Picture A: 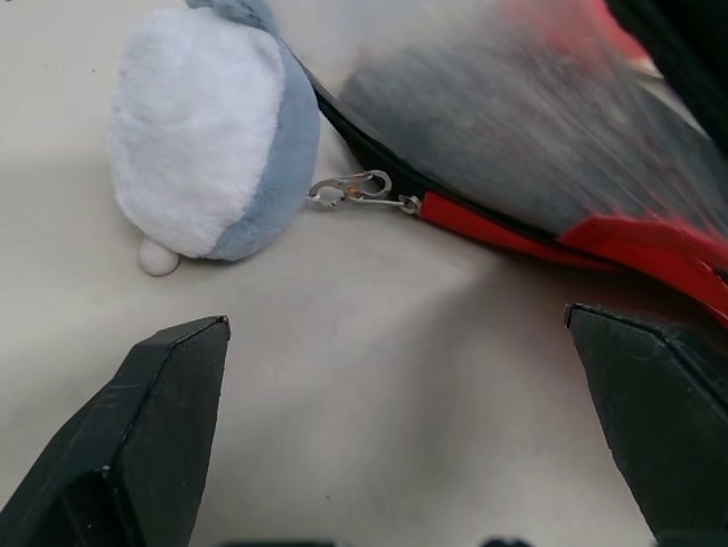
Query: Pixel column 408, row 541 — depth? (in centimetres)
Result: Approximately 12.6 centimetres.
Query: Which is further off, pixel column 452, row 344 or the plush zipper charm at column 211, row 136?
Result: Farther: pixel column 452, row 344
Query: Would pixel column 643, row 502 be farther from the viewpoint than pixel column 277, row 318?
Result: Nope.
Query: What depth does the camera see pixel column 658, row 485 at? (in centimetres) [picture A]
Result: Somewhere near 7.7 centimetres.
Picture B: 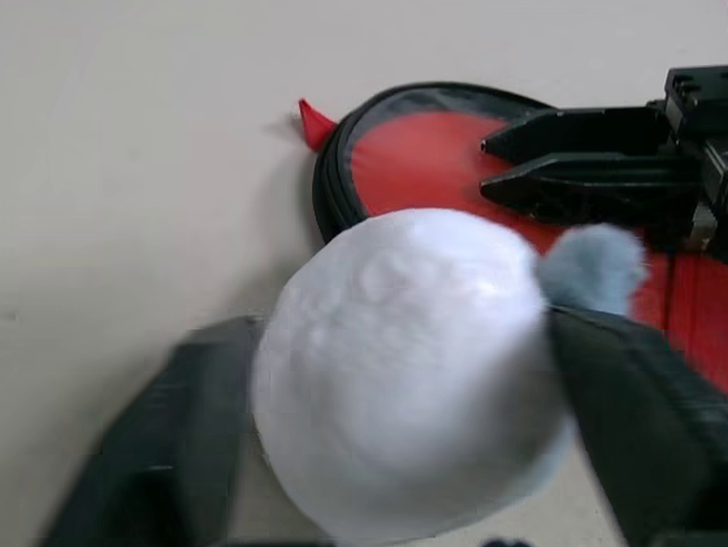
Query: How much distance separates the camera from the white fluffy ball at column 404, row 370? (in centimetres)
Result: Roughly 8.9 centimetres.
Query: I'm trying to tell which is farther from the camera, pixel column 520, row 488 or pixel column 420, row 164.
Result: Probably pixel column 420, row 164.
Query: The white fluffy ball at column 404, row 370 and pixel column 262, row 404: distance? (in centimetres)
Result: It comes to 3.4 centimetres.
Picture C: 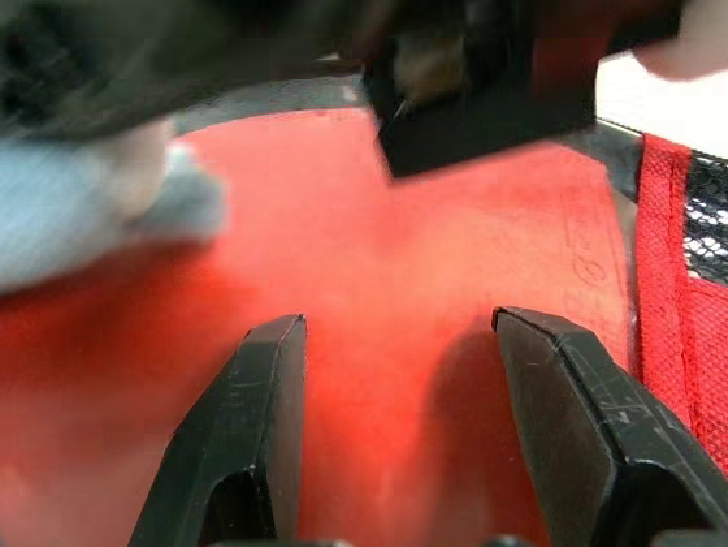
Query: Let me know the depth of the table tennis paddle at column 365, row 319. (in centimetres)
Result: Somewhere near 11.7 centimetres.
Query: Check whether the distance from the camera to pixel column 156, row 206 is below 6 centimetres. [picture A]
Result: Nope.
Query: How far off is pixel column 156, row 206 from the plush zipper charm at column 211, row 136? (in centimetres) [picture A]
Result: It comes to 2.8 centimetres.
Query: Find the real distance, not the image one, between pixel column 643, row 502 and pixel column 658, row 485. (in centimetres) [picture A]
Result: roughly 0.6 centimetres
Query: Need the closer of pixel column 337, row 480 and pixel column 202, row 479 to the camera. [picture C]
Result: pixel column 202, row 479
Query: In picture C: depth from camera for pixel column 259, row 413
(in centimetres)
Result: 6.9 centimetres from the camera.
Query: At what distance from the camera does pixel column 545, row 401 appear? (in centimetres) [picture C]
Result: 8.0 centimetres, roughly.
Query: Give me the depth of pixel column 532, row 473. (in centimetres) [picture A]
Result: The depth is 14.2 centimetres.
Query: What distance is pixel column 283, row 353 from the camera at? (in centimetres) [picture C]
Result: It's roughly 8.6 centimetres from the lens.
